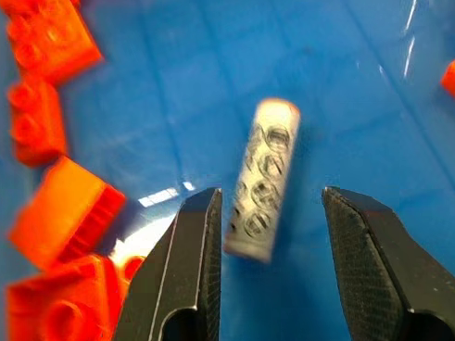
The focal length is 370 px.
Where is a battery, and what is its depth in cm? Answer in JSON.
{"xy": [261, 183], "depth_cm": 11.4}
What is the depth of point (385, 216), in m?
0.076
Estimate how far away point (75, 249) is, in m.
0.118
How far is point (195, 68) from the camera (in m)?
0.150
